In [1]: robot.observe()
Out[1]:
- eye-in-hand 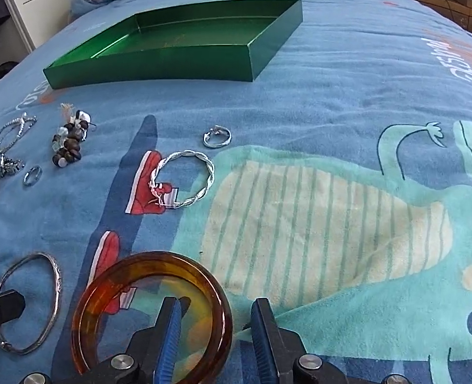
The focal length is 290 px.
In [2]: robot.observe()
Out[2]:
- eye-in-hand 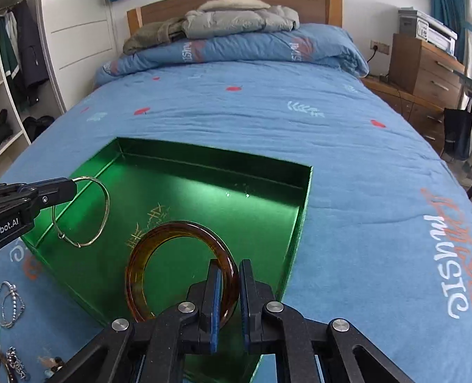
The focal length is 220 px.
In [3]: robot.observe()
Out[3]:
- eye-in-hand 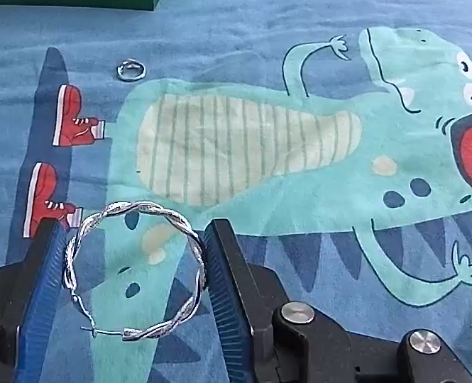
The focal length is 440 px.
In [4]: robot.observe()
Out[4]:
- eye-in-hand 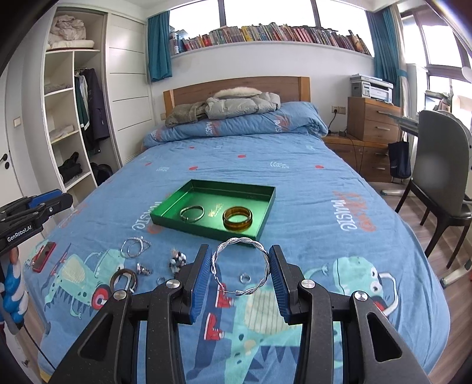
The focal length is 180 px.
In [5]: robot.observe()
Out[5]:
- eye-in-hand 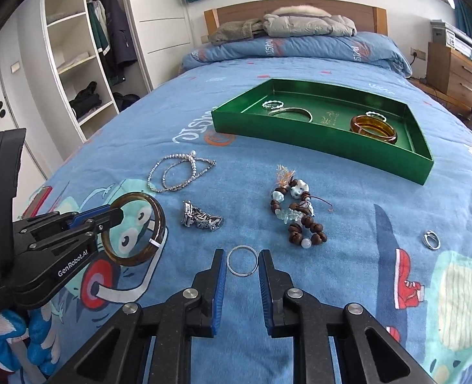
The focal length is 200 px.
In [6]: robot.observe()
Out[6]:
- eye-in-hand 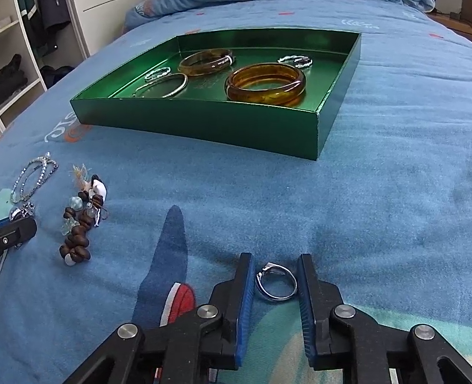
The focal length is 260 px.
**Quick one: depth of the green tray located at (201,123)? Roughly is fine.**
0.19 m

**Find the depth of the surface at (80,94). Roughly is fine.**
0.28 m

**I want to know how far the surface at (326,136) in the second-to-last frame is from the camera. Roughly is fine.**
0.20 m

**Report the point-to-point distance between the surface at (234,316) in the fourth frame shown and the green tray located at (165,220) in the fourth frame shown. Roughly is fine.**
0.30 m

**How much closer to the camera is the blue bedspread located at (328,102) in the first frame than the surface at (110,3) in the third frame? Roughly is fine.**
0.11 m

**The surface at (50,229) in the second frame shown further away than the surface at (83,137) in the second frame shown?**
no

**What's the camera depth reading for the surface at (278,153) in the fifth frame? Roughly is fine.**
0.23 m

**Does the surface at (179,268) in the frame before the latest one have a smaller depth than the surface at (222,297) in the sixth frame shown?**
no

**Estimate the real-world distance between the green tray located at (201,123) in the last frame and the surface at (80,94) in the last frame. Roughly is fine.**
0.21 m

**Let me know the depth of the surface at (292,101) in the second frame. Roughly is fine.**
0.48 m

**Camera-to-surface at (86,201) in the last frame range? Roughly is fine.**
0.18 m

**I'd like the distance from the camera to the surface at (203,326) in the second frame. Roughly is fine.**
0.06 m

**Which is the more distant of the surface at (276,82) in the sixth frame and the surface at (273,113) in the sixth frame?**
the surface at (276,82) in the sixth frame

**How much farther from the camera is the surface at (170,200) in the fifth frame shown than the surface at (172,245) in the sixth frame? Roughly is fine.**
0.08 m

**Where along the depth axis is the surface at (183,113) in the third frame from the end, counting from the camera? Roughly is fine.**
1.35 m

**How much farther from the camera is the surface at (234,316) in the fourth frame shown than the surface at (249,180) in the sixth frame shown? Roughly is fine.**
0.10 m

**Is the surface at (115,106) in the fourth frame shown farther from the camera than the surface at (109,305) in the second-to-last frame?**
yes

